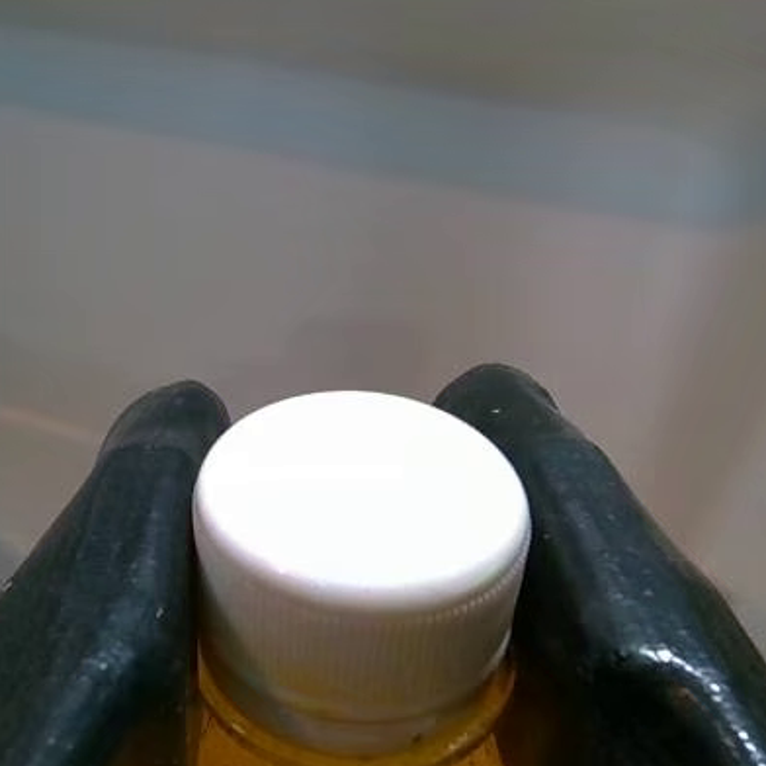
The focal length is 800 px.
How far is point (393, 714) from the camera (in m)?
0.062
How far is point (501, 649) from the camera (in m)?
0.065
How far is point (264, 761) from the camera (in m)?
0.067
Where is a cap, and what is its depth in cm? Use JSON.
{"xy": [364, 524], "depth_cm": 6.3}
